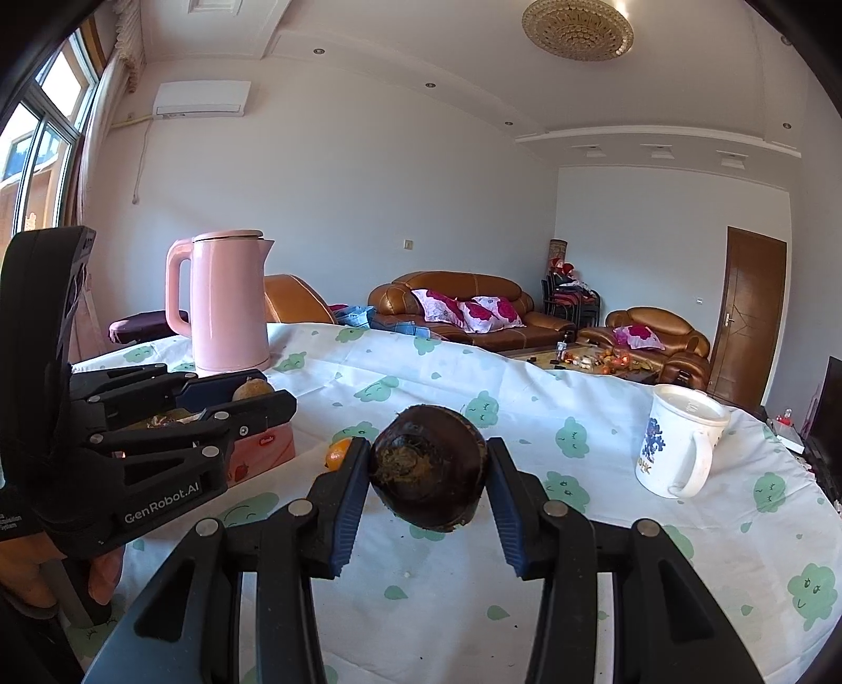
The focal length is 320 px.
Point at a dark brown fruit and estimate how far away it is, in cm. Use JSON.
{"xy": [428, 466], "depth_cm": 10.1}
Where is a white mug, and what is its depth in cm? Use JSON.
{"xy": [685, 426], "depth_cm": 22.1}
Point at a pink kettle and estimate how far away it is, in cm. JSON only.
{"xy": [226, 326], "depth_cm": 42.5}
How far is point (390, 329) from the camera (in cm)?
178.1
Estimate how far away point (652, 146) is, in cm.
238.9
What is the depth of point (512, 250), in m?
3.86
